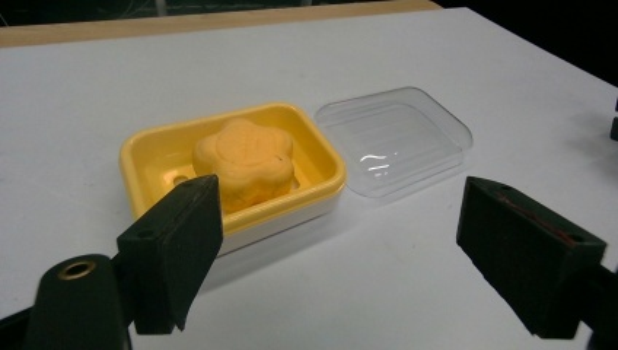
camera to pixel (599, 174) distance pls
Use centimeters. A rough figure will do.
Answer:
31 cm
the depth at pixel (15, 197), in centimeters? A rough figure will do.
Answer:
20 cm
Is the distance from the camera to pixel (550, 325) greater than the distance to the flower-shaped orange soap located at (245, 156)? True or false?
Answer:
false
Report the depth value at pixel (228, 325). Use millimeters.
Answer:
169 mm
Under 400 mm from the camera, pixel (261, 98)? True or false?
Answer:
true
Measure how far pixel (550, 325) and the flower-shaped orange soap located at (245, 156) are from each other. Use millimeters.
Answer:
158 mm
